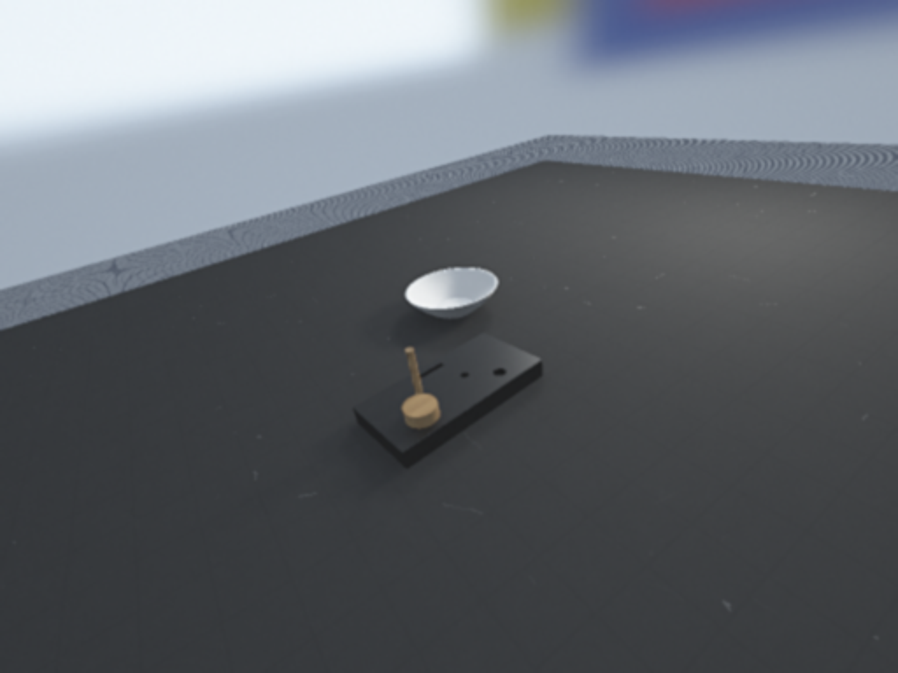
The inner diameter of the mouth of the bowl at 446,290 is 10.3 centimeters.
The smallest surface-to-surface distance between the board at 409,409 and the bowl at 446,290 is 4.6 centimeters.
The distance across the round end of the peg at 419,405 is 2.7 centimeters.
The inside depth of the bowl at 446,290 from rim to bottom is 2.7 centimeters.
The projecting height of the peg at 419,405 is 1.1 centimeters.
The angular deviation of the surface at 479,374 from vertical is 90°.
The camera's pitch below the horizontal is 30°.
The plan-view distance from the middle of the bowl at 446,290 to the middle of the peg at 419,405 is 21.0 centimeters.
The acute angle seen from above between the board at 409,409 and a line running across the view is 39°.
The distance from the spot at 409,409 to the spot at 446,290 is 24.7 centimeters.
